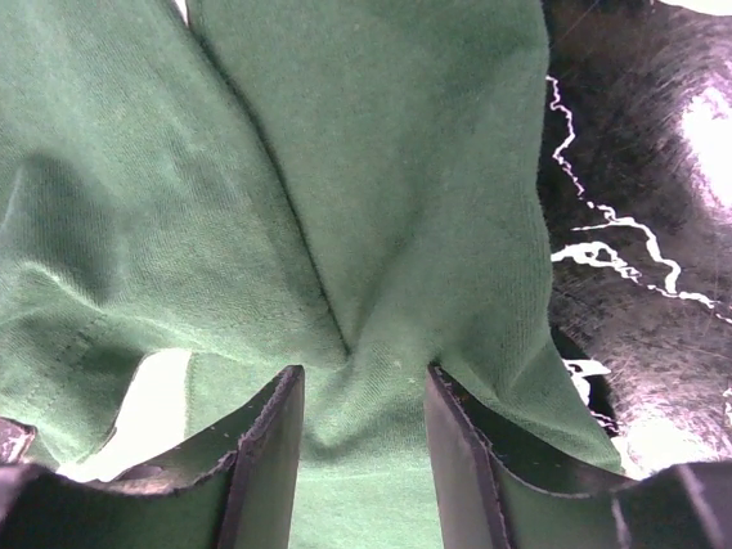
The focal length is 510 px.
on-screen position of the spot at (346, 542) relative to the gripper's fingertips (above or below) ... Below.
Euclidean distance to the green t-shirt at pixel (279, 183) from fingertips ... 6.0 cm.
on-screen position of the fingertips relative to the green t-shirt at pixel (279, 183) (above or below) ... Below.
